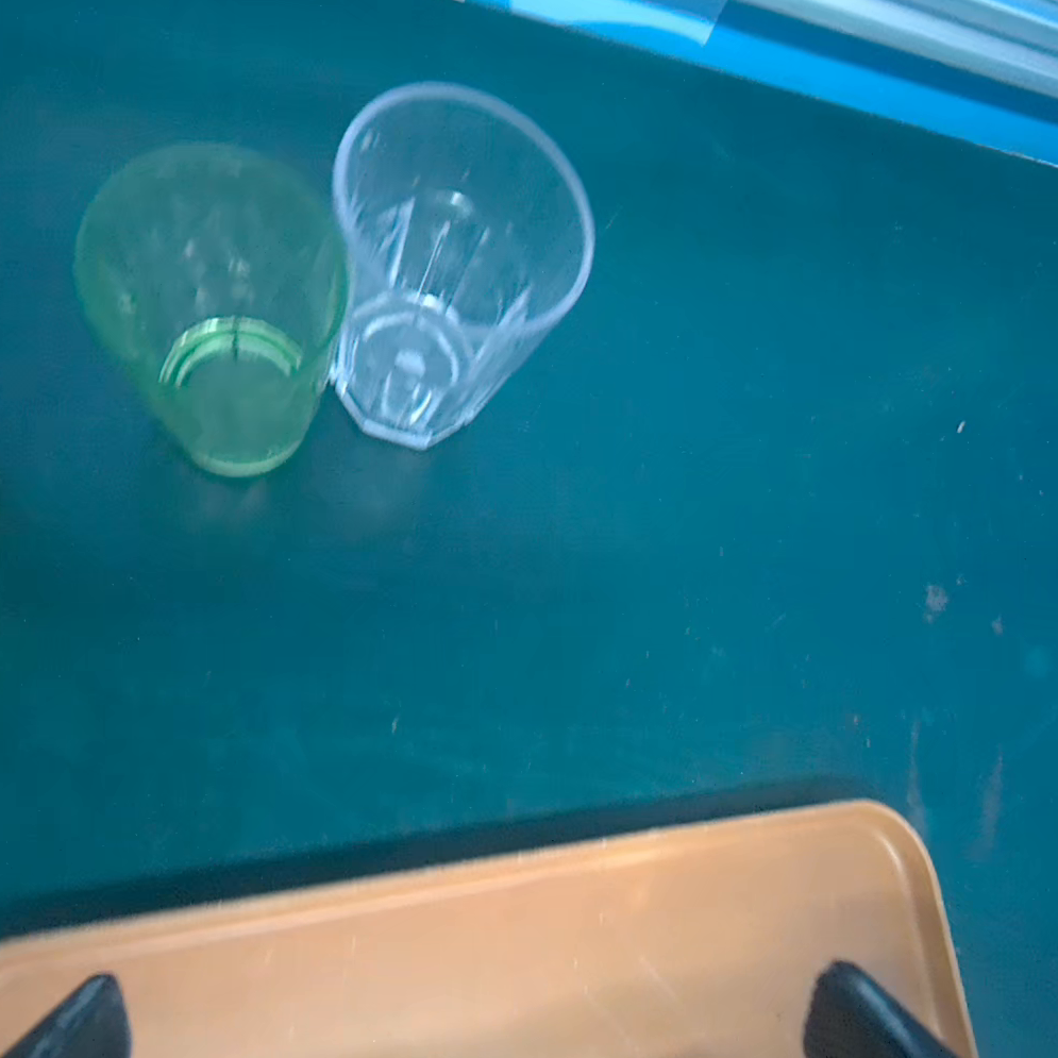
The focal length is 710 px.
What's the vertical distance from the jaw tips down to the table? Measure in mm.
about 165mm
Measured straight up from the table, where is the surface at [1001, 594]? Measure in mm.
about 0mm
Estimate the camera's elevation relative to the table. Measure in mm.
about 264mm
